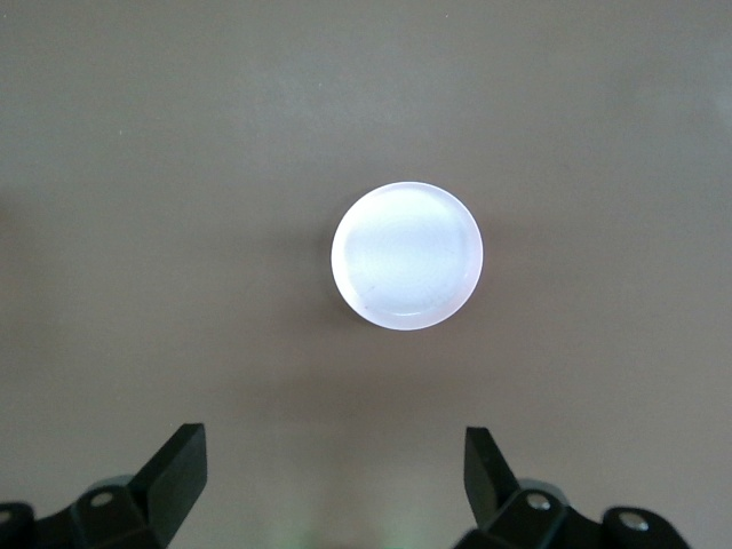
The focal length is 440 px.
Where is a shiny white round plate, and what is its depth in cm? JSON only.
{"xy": [407, 245], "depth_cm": 55.3}
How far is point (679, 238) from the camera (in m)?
0.558
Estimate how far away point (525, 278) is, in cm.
56.9
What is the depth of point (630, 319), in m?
0.585
